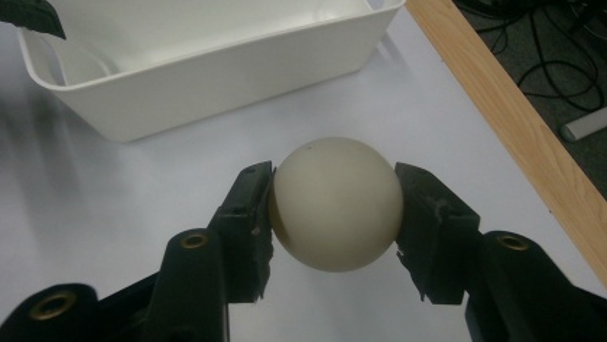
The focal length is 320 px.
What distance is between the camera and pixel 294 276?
0.26m

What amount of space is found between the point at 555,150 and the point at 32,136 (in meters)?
0.54

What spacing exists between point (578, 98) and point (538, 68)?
0.642 ft

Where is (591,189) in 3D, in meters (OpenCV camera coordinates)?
(0.334, 0.022, 0.363)

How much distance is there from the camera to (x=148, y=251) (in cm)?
24.9

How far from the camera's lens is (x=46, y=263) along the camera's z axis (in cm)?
23.5

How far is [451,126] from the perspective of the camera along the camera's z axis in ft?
1.11

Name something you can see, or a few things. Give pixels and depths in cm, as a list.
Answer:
- cream ball (336, 205): 8.3 cm
- white bin (214, 64): 22.2 cm

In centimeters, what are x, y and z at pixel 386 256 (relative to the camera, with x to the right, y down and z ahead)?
(7.4, 7.6, 27.8)

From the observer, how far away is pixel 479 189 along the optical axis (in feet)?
1.04

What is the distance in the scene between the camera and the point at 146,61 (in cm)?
30.4

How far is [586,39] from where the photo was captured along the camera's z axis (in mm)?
1390

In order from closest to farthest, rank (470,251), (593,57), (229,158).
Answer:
(470,251) → (229,158) → (593,57)

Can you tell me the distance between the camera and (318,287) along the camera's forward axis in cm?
26.0

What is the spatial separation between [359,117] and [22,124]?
30.5cm

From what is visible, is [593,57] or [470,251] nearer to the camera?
[470,251]

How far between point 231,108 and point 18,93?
7.39 inches

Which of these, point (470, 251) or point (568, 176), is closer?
point (470, 251)
